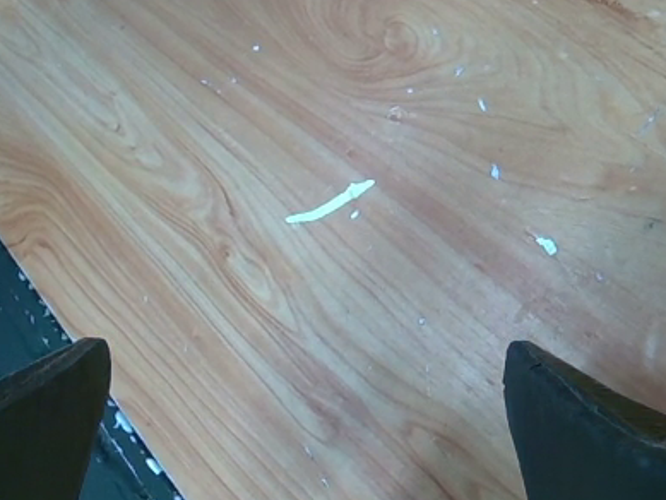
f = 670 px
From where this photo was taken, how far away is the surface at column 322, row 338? About 20.7 cm from the camera.
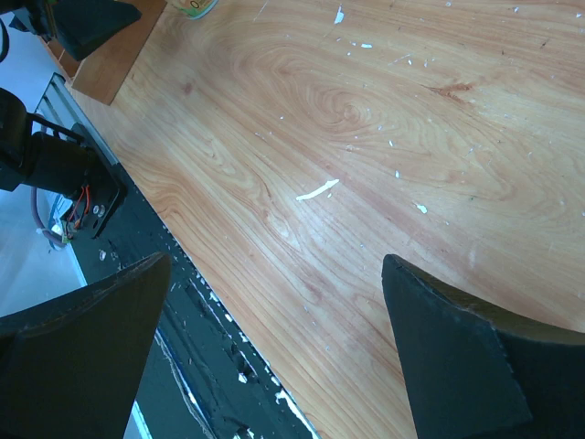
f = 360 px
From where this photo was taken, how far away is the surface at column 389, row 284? About 13.9 cm from the camera.
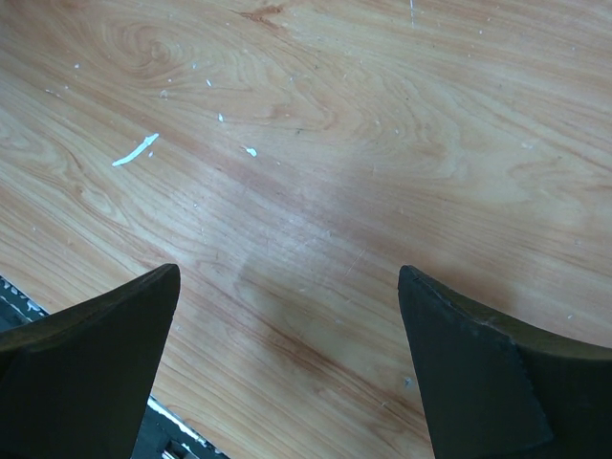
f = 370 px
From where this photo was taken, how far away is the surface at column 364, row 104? About 16.9 cm from the camera.
